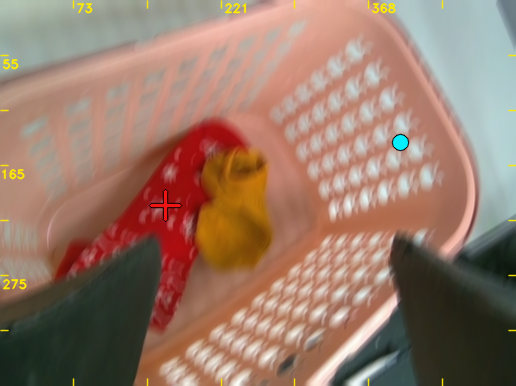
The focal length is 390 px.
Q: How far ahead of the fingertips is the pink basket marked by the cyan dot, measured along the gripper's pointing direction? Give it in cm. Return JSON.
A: {"estimate_cm": 15.0}
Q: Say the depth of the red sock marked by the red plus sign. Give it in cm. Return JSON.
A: {"estimate_cm": 31.0}
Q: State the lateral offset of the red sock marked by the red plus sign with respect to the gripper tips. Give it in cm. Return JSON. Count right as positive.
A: {"right_cm": -8.9}
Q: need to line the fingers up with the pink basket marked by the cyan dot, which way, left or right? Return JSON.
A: {"estimate": "right"}
